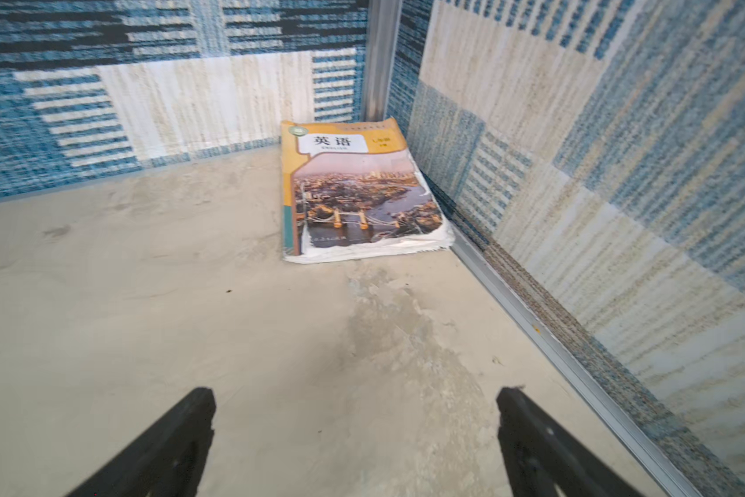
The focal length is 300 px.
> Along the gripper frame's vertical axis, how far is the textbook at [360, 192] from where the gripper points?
3 cm down.
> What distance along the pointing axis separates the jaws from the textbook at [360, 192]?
29 cm.
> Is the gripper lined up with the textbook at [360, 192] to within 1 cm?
No.
